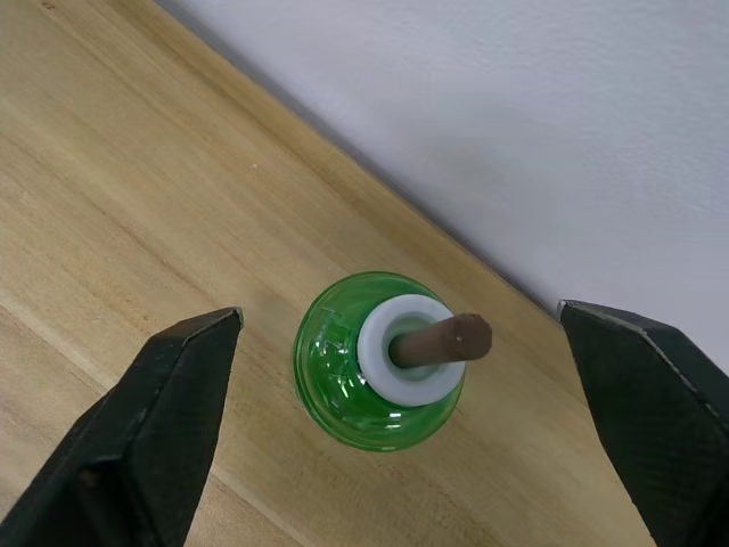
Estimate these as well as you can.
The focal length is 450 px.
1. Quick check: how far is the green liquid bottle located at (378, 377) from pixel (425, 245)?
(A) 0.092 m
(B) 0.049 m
A
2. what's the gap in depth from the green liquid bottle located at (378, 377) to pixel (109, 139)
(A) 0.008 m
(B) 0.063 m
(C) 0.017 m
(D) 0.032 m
B
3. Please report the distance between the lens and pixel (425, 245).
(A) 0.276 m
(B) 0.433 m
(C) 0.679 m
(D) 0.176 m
D
